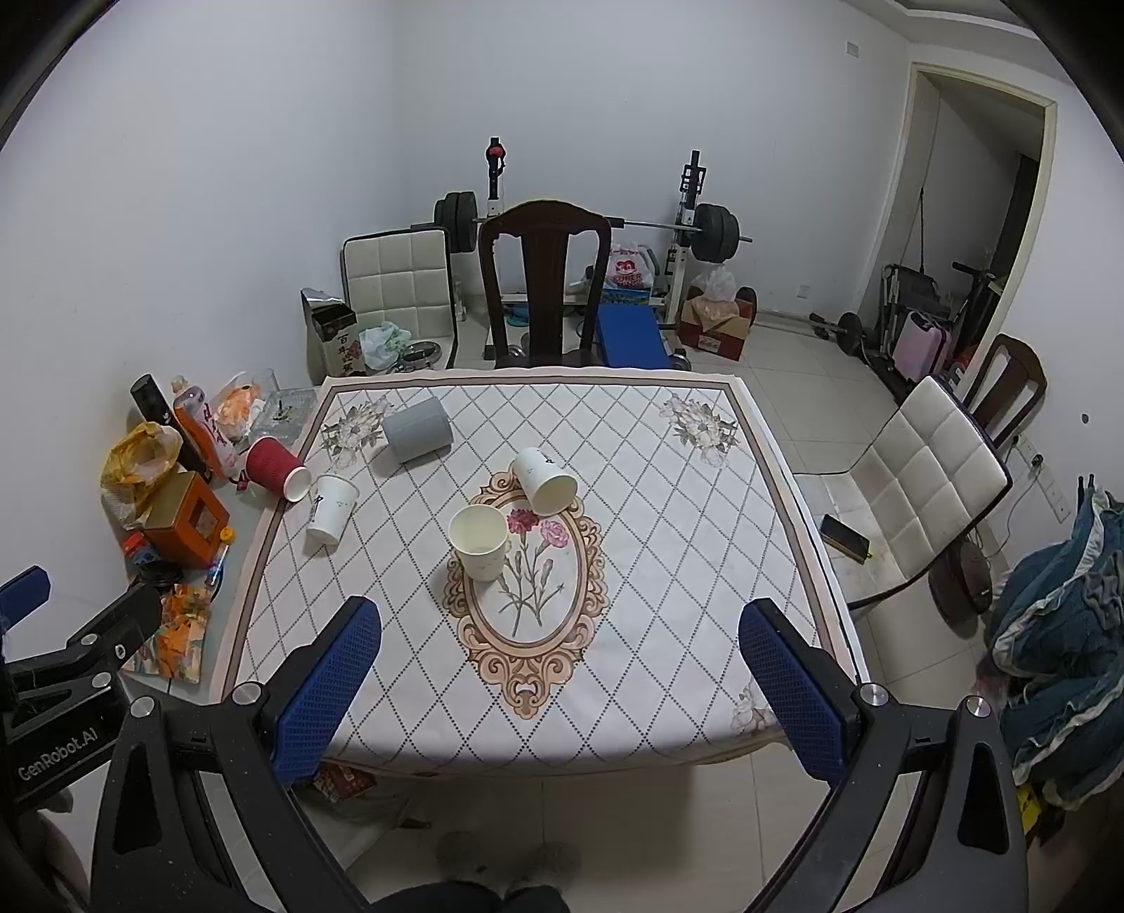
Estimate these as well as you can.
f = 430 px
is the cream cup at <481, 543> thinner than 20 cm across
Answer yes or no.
yes

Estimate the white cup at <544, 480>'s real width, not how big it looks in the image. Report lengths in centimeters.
approximately 6.6 cm

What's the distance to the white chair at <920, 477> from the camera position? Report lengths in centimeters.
approximately 84.9 cm

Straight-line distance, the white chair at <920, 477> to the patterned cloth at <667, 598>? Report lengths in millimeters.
approximately 876 mm

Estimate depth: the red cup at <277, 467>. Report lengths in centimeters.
approximately 59.8 cm

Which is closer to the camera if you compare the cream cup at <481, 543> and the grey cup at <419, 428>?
the cream cup

